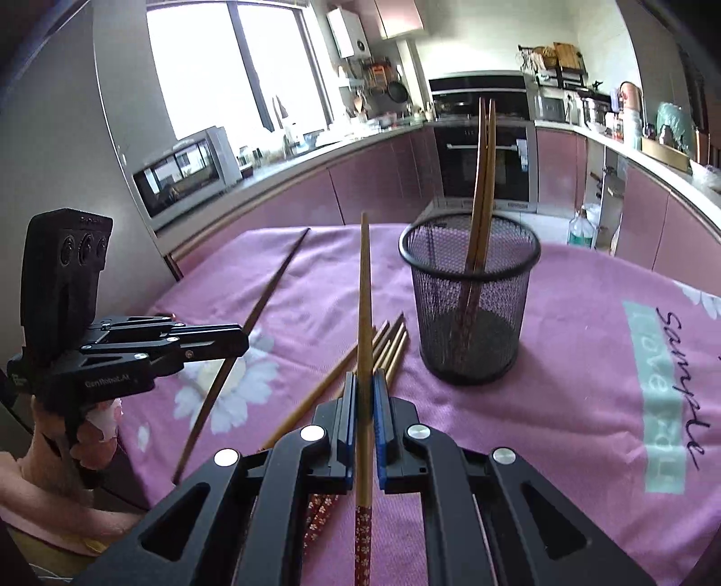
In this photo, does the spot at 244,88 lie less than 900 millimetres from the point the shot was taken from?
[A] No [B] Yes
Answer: A
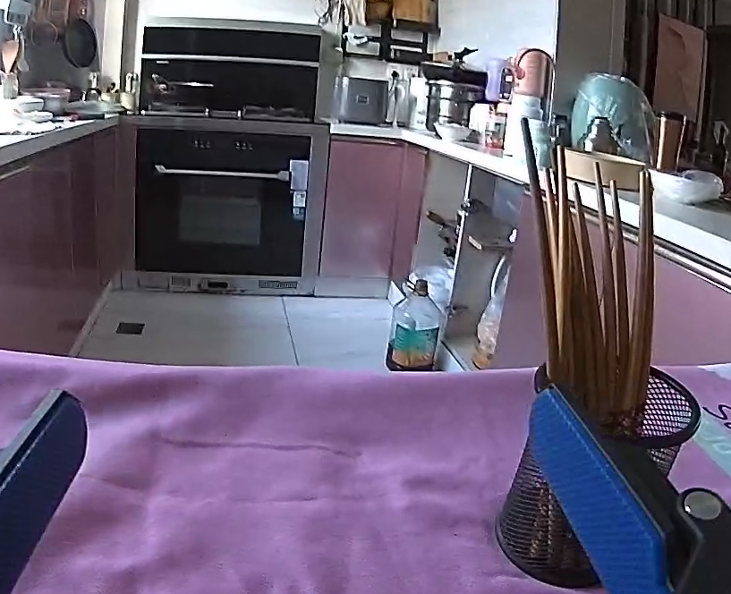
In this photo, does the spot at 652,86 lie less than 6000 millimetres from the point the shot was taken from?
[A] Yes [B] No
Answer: A
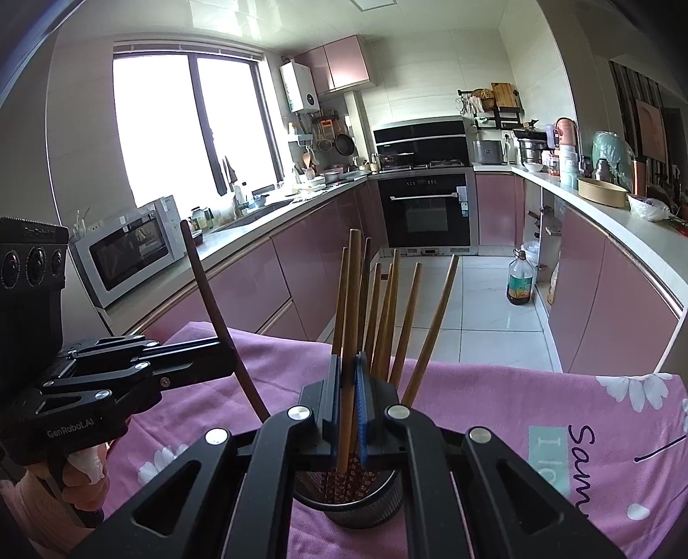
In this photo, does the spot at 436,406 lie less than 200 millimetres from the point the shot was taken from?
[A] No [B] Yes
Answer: A
